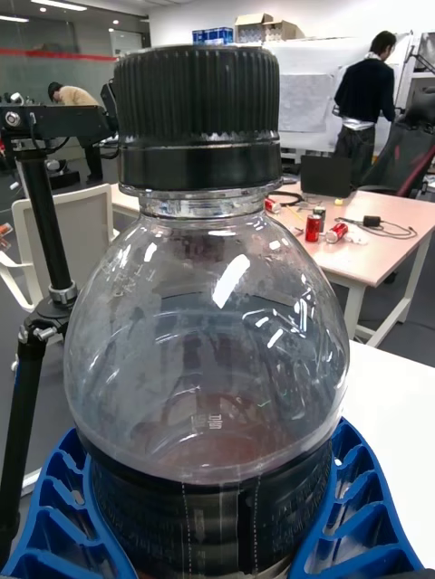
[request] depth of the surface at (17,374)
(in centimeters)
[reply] 60.9 centimeters
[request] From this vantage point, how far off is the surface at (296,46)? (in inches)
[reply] 201.9 inches
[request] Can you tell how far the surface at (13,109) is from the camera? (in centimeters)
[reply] 43.8 centimeters
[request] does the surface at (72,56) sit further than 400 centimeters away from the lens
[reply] yes
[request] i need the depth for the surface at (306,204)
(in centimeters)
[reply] 186.8 centimeters
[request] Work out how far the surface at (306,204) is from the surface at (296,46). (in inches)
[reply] 179.5 inches
